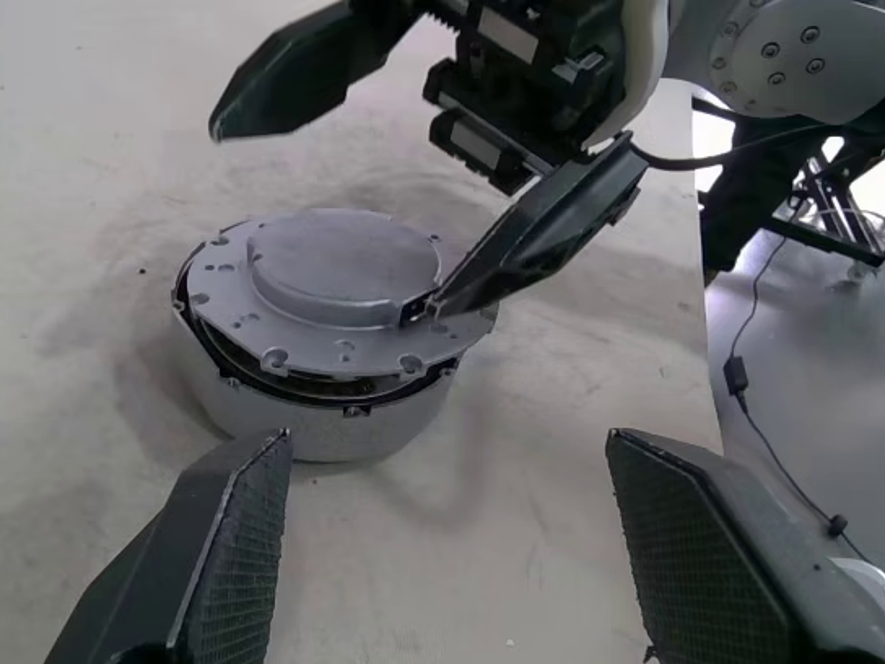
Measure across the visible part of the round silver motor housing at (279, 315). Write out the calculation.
Real span ≈ 8.4 cm
Endpoints: (177, 279), (453, 377)
Span in pixels = √((453 - 177)² + (377 - 279)²) = 293 px
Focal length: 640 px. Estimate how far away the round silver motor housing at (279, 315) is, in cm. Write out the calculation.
Distance = focal length × real span / span in pixels = 640 × 8.4 / 293 = 18.3 cm
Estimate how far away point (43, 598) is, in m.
0.14
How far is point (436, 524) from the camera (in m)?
0.17
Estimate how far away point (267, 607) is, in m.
0.09
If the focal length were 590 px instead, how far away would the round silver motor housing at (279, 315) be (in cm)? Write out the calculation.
Distance = focal length × real span / span in pixels = 590 × 8.4 / 293 = 16.9 cm
